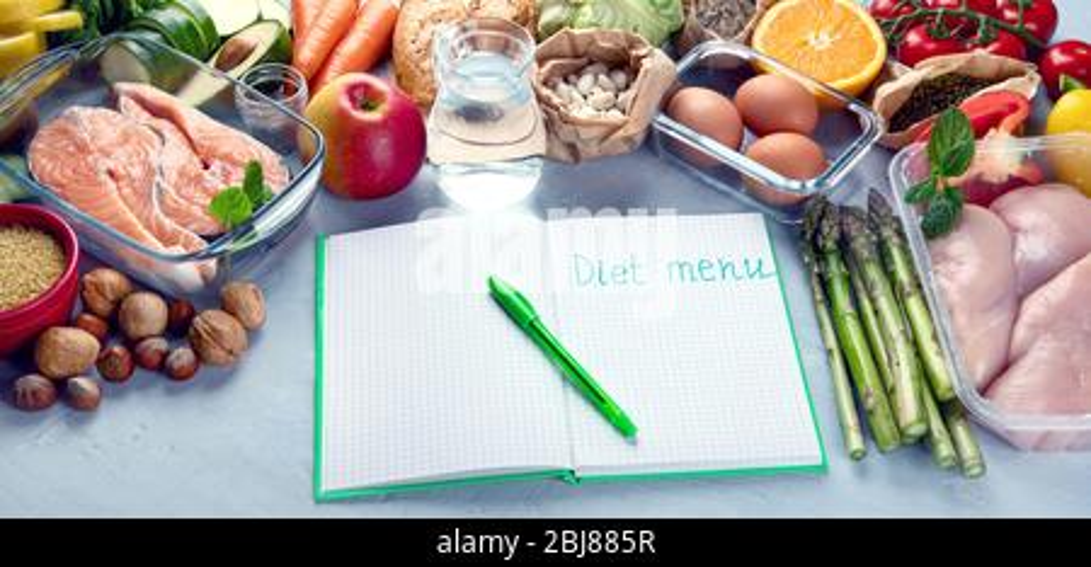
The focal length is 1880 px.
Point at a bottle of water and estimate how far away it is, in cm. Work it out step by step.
Pixel: (483, 115)
Edge pixels: (483, 20), (486, 209)
Apparent size = √((486 - 483)² + (209 - 20)²) = 189 px
Physical size ≈ 12.8 cm
Distance = focal length · physical size / apparent size = 1880 · 12.8 / 189 = 127.3 cm
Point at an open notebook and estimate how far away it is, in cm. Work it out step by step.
Pixel: (510, 396)
Edge pixels: (321, 362), (796, 347)
Apparent size = √((796 - 321)² + (362 - 347)²) = 475 px
Physical size ≈ 30.2 cm
Distance = focal length · physical size / apparent size = 1880 · 30.2 / 475 = 119.5 cm
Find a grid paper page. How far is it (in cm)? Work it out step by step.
Pixel: (432, 359)
Edge pixels: (415, 226), (447, 478)
Apparent size = √((447 - 415)² + (478 - 226)²) = 254 px
Physical size ≈ 16.0 cm
Distance = focal length · physical size / apparent size = 1880 · 16.0 / 254 = 118.4 cm
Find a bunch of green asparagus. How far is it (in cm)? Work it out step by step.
Pixel: (881, 338)
Edge pixels: (825, 199), (939, 466)
Apparent size = √((939 - 825)² + (466 - 199)²) = 290 px
Physical size ≈ 18.6 cm
Distance = focal length · physical size / apparent size = 1880 · 18.6 / 290 = 120.6 cm
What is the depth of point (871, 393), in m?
1.170
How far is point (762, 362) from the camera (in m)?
1.199
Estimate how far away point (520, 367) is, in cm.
118.4
